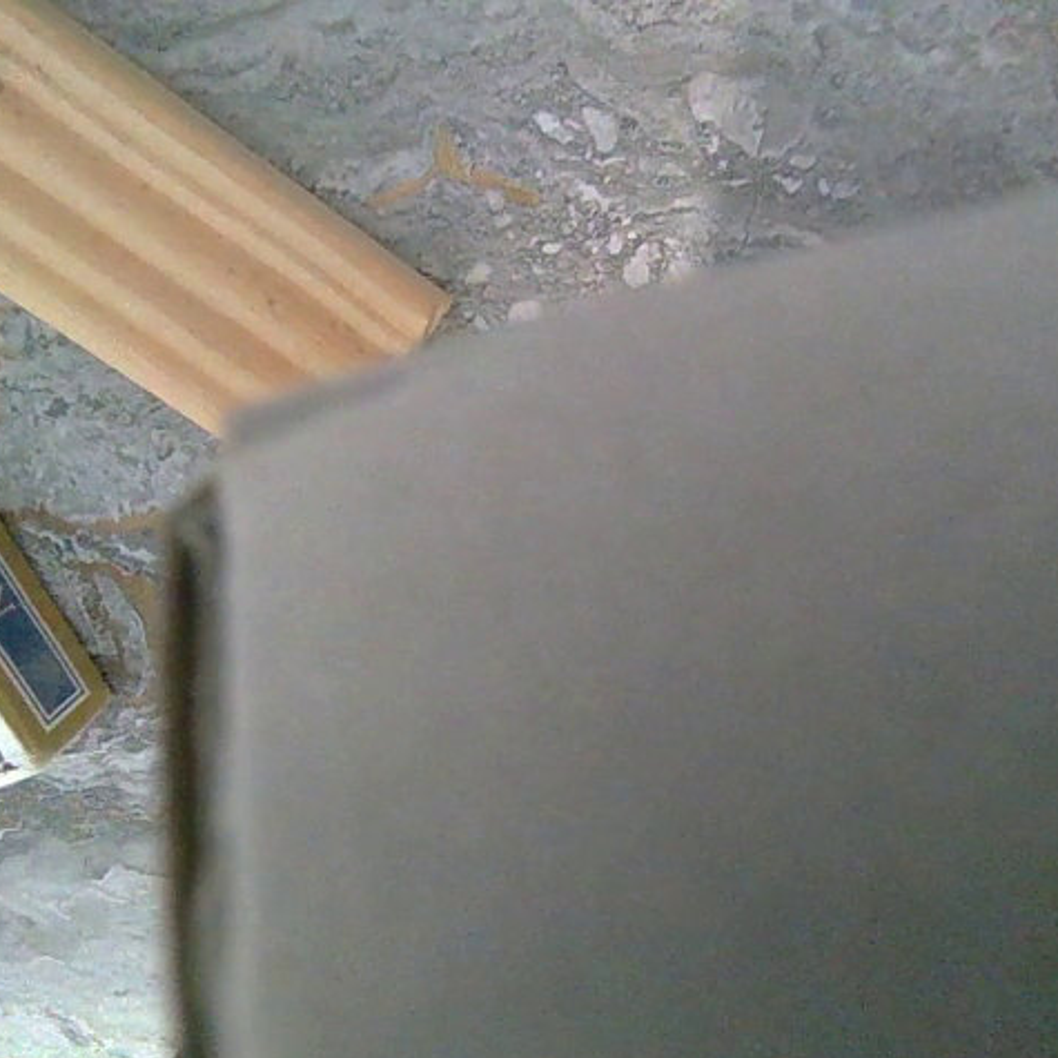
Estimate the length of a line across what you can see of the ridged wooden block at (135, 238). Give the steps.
Physical size: about 3.0 cm
Opposite edges: (69, 337), (212, 124)
Apparent size = sqrt((212 - 69)^2 + (337 - 124)^2) = 257 px
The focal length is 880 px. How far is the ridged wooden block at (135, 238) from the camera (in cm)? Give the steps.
Depth = focal length * physical size / apparent size = 880 * 3.0 / 257 = 10.3 cm
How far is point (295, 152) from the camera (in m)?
0.11
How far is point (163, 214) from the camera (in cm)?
9.7
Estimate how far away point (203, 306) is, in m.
0.10
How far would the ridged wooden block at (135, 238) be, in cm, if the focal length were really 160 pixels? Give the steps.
Depth = focal length * physical size / apparent size = 160 * 3.0 / 257 = 1.9 cm
